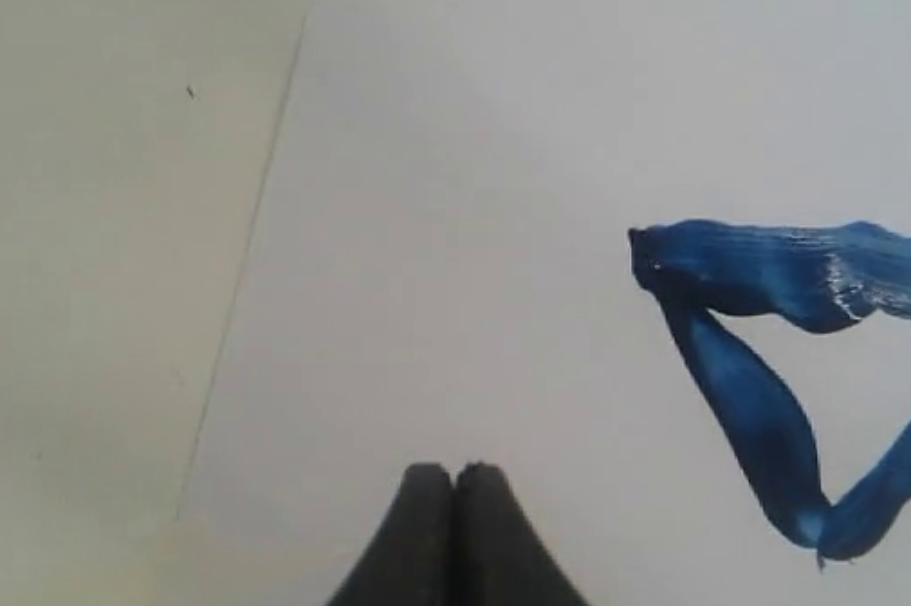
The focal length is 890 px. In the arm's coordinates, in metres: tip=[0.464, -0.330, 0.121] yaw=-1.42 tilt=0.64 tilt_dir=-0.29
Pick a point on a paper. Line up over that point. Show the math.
Paper: at (466, 228)
Where the gripper would land: (329, 510)
Error right in the image ≈ 0.032 m
Error up in the image ≈ 0.070 m
Image right, in the arm's axes = (cos(yaw), sin(yaw)) = (cos(-1.42), sin(-1.42)) = (0.150, -0.989)
Image up, in the arm's axes = (-sin(yaw), cos(yaw)) = (0.989, 0.150)
Move = error right × image right + error up × image up = 0.032 × (0.150, -0.989) + 0.070 × (0.989, 0.150) = (0.074, -0.021) m
Target = tip + move = (0.464, -0.330) + (0.074, -0.021) = (0.538, -0.351) m
Length of the move = √(0.074² + (-0.021)²) = 0.077 m
Lined up before the move (within 0.02 m)? 0.077 ≥ 0.02, so no
